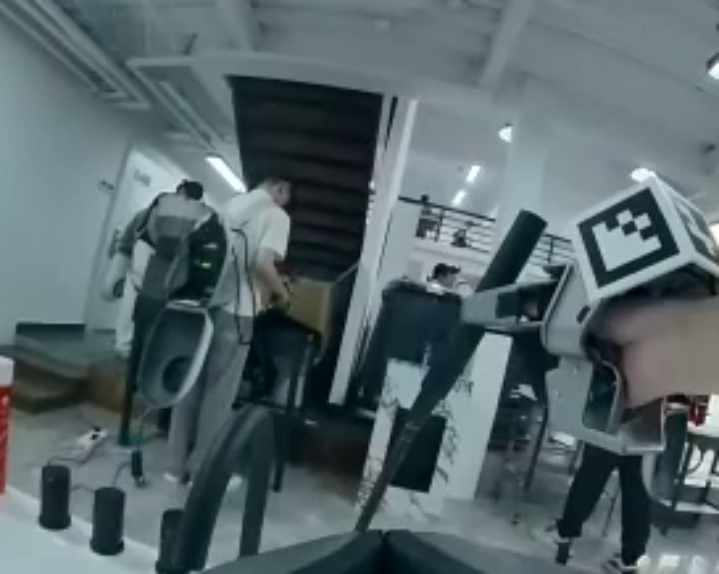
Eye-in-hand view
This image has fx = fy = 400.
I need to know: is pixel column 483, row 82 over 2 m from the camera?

Yes.

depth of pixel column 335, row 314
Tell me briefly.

3.11 m from the camera.

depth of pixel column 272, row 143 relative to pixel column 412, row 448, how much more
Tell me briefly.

My estimate is 1.87 m.

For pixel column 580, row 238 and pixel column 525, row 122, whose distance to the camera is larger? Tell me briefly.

I'd go with pixel column 525, row 122.

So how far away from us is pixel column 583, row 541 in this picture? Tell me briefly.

Roughly 2.11 m.

